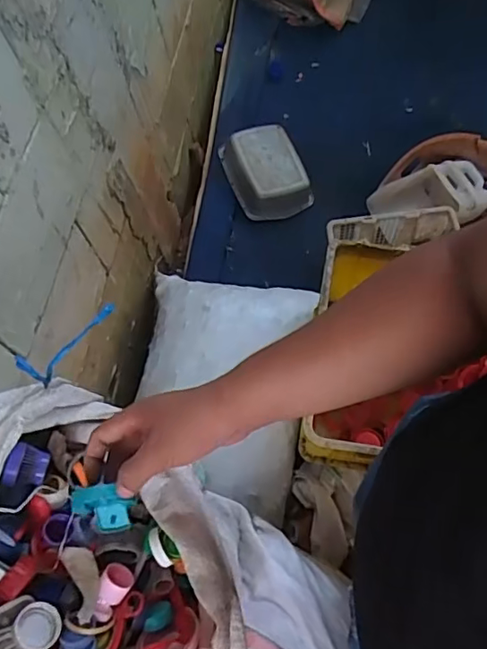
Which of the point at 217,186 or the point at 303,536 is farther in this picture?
the point at 217,186

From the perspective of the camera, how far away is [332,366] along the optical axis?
1.543ft

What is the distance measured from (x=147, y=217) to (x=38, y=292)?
0.544 metres

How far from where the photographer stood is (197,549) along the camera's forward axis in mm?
534

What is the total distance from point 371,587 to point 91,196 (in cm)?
98.2

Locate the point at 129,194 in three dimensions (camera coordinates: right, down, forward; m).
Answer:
(-0.276, -0.321, 1.342)

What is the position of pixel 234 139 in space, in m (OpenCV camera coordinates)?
(-0.028, -0.612, 1.779)

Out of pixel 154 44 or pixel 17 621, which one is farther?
pixel 154 44

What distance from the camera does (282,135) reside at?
1.786 metres

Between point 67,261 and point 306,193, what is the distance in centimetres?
90.6

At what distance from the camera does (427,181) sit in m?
1.636

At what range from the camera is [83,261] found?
1162 mm

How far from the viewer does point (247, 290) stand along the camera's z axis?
54.61 inches

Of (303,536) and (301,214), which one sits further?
(301,214)

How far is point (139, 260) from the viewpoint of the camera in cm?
143.0

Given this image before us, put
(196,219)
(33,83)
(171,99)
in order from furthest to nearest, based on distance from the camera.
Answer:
(196,219) > (171,99) > (33,83)

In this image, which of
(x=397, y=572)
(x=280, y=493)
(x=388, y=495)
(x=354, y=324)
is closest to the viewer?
(x=397, y=572)

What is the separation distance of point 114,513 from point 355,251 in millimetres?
756

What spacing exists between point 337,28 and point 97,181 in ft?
4.853

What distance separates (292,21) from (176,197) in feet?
3.429

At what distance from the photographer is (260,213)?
5.676 ft

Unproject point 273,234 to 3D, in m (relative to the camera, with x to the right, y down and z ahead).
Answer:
(0.101, -0.295, 1.760)

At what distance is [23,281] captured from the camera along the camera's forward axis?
92.0cm
